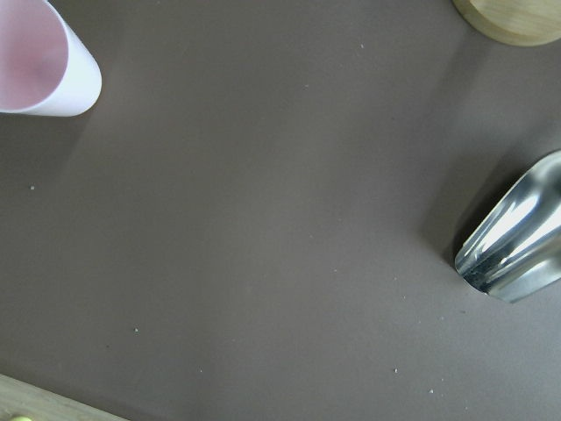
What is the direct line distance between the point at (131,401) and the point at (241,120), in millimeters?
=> roughly 258 mm
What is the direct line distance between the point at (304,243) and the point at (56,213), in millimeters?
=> roughly 206 mm
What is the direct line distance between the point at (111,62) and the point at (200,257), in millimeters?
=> roughly 173 mm
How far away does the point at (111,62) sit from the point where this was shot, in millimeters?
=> roughly 326 mm
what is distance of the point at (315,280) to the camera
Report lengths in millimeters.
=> roughly 351 mm
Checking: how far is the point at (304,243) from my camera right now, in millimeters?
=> roughly 348 mm
